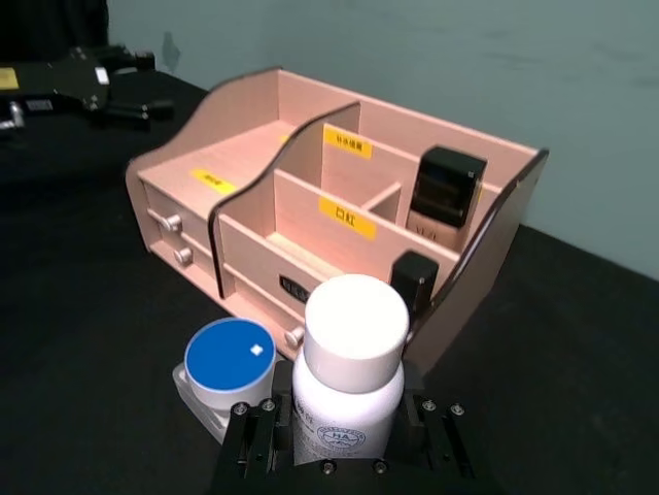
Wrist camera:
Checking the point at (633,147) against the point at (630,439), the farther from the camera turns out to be the point at (633,147).
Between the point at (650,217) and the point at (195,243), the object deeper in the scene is the point at (650,217).
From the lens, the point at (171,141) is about 36 cm away.
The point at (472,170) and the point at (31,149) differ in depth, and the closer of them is the point at (472,170).
